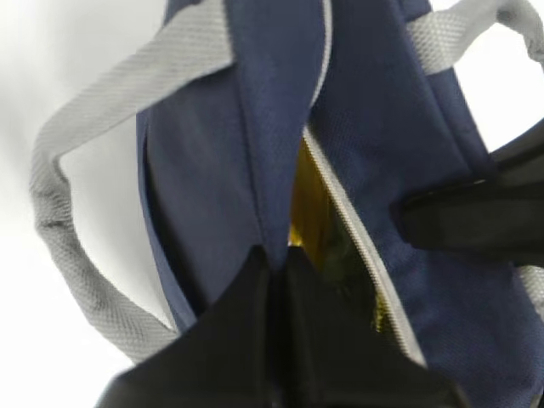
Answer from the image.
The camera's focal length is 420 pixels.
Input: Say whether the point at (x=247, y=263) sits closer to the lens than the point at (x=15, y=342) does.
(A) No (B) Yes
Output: B
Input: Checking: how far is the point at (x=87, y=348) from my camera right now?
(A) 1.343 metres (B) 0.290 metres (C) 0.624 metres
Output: B
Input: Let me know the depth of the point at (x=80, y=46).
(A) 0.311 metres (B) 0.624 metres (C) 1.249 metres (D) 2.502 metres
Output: A
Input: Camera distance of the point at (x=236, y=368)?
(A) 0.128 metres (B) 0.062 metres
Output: B
